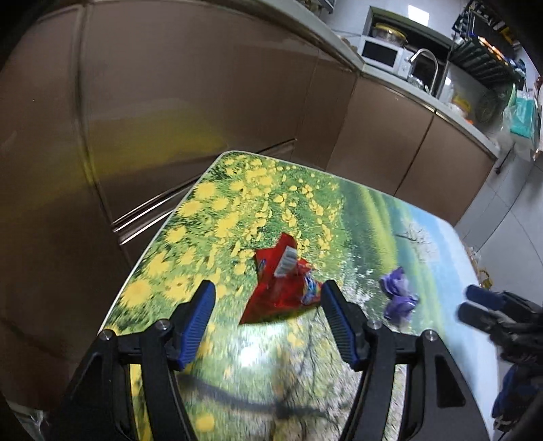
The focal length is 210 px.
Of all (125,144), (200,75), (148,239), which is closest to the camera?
(125,144)

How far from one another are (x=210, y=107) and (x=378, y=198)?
1.149ft

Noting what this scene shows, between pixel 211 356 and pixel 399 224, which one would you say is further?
pixel 399 224

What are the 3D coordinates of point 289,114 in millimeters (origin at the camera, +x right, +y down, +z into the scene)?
(56, -307, 503)

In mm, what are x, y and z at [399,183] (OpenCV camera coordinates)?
(740, -258, 992)

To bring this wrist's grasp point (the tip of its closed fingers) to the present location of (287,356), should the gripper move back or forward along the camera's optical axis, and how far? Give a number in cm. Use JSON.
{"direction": "forward", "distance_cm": 2.2}

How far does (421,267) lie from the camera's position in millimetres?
257

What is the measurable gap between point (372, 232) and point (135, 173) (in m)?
0.35

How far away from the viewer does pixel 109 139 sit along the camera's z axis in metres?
0.17

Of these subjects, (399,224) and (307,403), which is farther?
(399,224)

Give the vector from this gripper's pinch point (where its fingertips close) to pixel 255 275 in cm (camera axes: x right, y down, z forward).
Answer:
(-1.3, 1.2, 7.5)

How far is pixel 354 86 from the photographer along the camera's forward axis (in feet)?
2.76

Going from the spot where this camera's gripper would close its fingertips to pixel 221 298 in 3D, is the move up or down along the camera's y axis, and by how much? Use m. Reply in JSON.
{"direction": "down", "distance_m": 0.029}

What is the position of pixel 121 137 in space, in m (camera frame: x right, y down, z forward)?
(-0.176, -0.109, 0.187)

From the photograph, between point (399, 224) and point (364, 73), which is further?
point (364, 73)

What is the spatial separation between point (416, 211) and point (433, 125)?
0.78m

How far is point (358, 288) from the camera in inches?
8.44

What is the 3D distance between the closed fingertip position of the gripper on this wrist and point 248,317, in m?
0.05

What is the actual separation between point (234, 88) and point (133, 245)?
31.0 centimetres

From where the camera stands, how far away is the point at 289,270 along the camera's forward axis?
155 mm

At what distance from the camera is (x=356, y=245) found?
265 millimetres

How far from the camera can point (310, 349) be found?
159 millimetres

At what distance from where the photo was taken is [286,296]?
6.34 inches

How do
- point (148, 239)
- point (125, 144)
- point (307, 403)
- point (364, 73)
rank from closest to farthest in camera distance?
point (307, 403) → point (125, 144) → point (148, 239) → point (364, 73)

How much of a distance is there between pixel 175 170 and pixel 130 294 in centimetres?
21.0

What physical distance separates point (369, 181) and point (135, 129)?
118.7cm

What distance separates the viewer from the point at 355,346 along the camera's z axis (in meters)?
0.06
